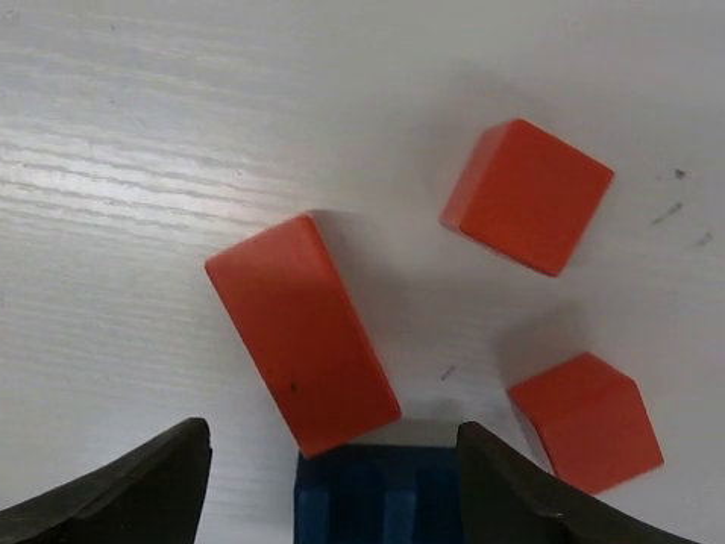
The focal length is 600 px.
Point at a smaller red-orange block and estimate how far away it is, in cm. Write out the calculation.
Location: (586, 422)
Endpoints: (560, 364), (619, 483)
Apparent span = sqrt((619 - 560)^2 + (483 - 364)^2) = 133 px
Physical span: about 3.9 cm
Depth = focal length * physical span / apparent span = 600 * 3.9 / 133 = 17.6 cm
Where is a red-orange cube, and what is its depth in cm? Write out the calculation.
Location: (527, 194)
Endpoints: (496, 252), (556, 139)
Apparent span = sqrt((556 - 496)^2 + (252 - 139)^2) = 128 px
Physical span: about 3.0 cm
Depth = focal length * physical span / apparent span = 600 * 3.0 / 128 = 14.1 cm
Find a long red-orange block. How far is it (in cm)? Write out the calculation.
Location: (302, 334)
Endpoints: (255, 235), (353, 439)
Apparent span = sqrt((353 - 255)^2 + (439 - 235)^2) = 226 px
Physical span: about 5.9 cm
Depth = focal length * physical span / apparent span = 600 * 5.9 / 226 = 15.7 cm
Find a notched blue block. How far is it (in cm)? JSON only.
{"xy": [386, 515], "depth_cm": 16.8}
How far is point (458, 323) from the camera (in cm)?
18.4
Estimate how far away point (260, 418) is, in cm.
19.1
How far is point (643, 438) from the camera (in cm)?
16.5
